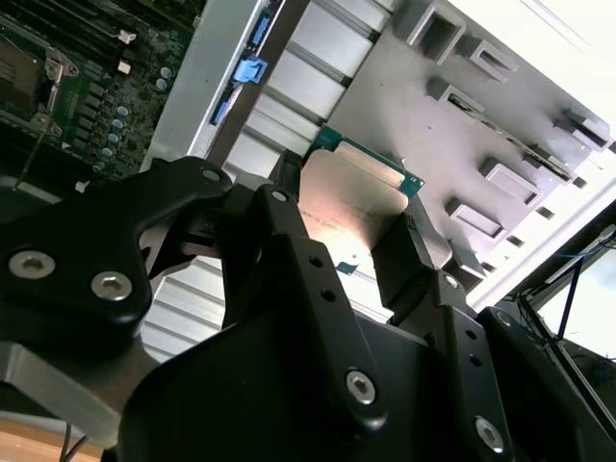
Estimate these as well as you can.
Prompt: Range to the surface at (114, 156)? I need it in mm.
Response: roughly 328 mm

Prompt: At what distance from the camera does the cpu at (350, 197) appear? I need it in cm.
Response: roughly 14.5 cm

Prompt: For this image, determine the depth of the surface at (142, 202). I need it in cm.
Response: roughly 8.8 cm

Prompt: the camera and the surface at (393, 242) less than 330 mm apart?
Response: yes

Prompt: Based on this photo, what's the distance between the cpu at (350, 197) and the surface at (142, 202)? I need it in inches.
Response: roughly 3.1 in

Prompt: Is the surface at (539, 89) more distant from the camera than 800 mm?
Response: no

